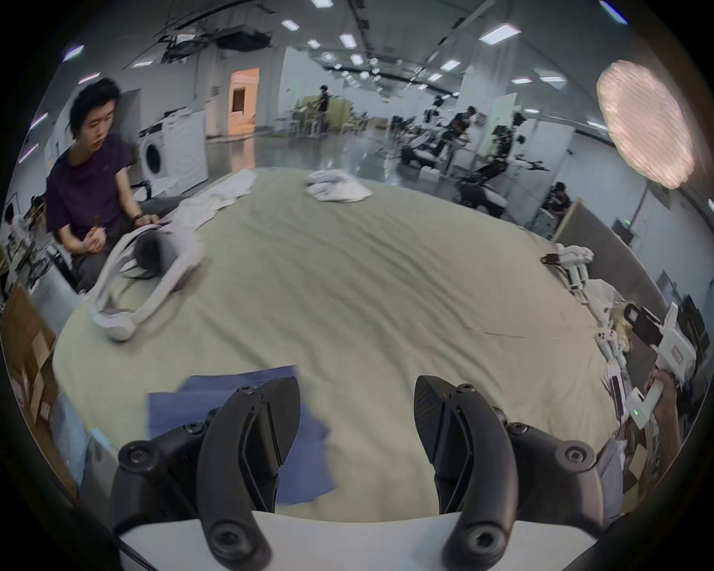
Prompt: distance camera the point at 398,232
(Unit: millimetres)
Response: 638 mm

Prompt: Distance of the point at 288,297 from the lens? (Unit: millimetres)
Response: 398 mm

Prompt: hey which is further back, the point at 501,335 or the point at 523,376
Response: the point at 501,335

